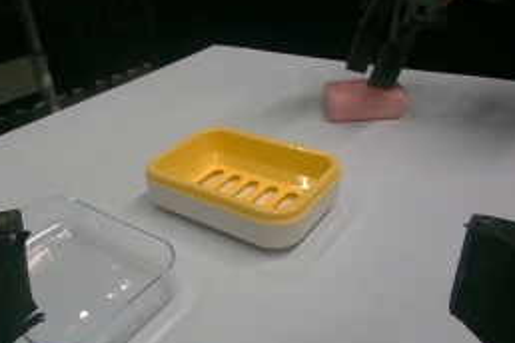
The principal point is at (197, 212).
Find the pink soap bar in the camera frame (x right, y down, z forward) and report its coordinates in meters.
(0.160, -0.113, 0.433)
